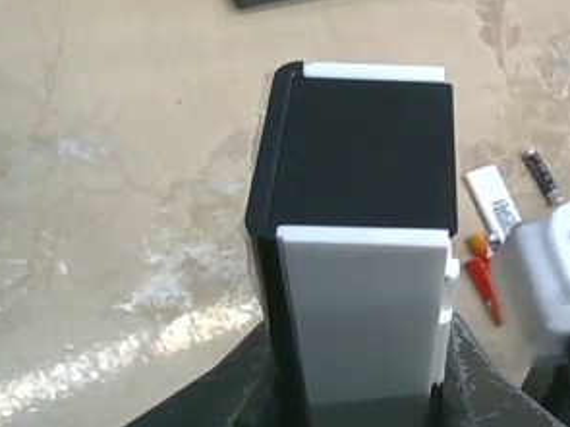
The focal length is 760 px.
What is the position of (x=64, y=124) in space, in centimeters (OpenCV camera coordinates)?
(-9.9, -4.1, 36.5)

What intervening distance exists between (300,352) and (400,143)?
3.0 centimetres

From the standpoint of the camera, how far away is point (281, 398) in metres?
0.109

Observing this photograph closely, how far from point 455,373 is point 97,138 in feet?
0.960

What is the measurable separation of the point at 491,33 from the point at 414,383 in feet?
1.588

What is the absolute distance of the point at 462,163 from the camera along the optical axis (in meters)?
0.474

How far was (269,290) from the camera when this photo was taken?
0.086 m

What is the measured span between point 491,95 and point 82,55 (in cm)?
27.4

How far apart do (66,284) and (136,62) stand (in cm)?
12.1

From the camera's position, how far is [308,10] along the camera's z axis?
0.462 m

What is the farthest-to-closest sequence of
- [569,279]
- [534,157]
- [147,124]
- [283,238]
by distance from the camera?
[534,157]
[147,124]
[569,279]
[283,238]

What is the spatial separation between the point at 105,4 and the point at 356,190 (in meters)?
0.349

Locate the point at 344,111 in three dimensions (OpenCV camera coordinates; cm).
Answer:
(0.7, -1.2, 8.8)

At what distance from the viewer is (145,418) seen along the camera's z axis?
96 millimetres

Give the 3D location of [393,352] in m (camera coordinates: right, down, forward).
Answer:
(0.014, 0.018, 0.094)

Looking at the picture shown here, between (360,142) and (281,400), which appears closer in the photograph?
(360,142)

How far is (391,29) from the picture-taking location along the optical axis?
48.9 centimetres

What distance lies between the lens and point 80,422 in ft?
1.051

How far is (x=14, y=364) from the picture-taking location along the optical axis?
1.044 ft

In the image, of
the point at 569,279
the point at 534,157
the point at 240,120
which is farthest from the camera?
the point at 534,157

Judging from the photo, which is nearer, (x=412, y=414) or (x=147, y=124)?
(x=412, y=414)

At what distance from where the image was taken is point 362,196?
8.0cm

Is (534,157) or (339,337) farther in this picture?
(534,157)
